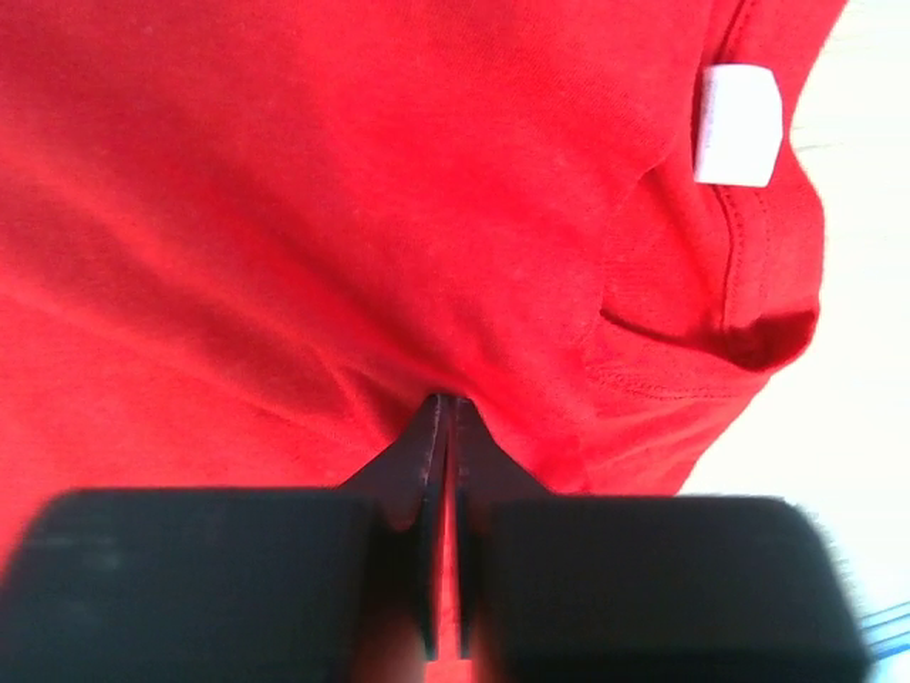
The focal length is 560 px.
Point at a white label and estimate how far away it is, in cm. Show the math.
Pixel: (741, 128)
Edge pixels: (736, 184), (745, 65)
Size in pixels = sqrt((745 - 736)^2 + (184 - 65)^2) = 119 px
Real size: about 2.6 cm
Depth = focal length * real size / size in pixels = 560 * 2.6 / 119 = 12.2 cm
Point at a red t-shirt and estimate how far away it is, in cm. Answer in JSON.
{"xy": [292, 219], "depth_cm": 12.1}
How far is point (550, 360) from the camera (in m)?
0.155
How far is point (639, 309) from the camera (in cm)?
16.4
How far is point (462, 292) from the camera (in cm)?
13.7
